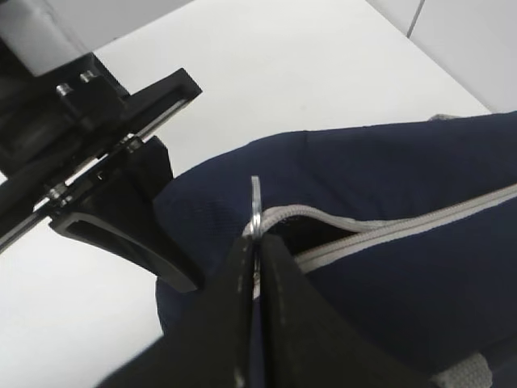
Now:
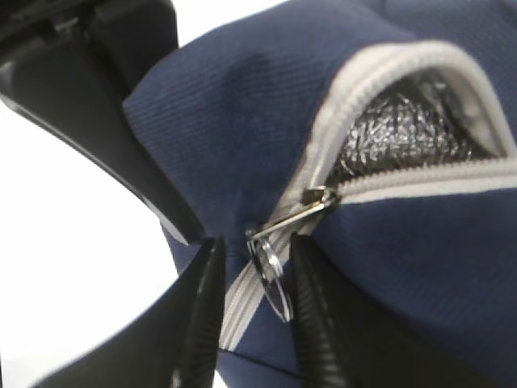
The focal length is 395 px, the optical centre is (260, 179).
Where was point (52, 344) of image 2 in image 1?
out of view
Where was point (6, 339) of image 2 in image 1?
out of view
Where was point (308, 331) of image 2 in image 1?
on the gripper
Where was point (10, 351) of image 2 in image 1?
out of view
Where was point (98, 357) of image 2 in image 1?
on the gripper
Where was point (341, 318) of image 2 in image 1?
on the gripper
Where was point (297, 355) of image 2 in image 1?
on the gripper
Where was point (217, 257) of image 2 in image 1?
on the gripper
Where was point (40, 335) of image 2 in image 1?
out of view
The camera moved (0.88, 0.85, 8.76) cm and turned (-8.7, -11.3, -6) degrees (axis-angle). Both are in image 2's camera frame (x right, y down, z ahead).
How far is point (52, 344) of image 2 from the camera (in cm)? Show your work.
In image 1: out of view, so can't triangulate
Depth by eye ≈ 27.4 cm
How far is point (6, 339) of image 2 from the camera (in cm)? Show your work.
In image 1: out of view, so can't triangulate
Depth by eye ≈ 27.9 cm
